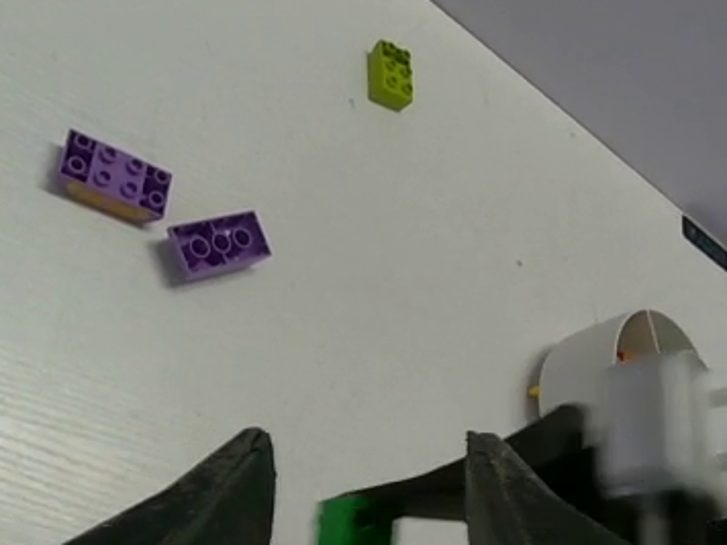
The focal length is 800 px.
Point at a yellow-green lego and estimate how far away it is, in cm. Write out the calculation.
Position in the image: (386, 60)
Edge pixels: (391, 43), (391, 109)
Apparent size = 109 − 43 = 66 px
Actual size ≈ 5.3 cm
Depth = focal length × actual size / apparent size = 800 × 5.3 / 66 = 64.2 cm
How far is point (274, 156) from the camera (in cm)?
56.8
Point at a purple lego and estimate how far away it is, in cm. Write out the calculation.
Position in the image: (215, 248)
Edge pixels: (213, 218), (227, 272)
Apparent size = √((227 − 213)² + (272 − 218)²) = 56 px
Actual size ≈ 3.6 cm
Depth = focal length × actual size / apparent size = 800 × 3.6 / 56 = 51.4 cm
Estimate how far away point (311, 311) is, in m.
0.552
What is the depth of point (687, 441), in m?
0.219
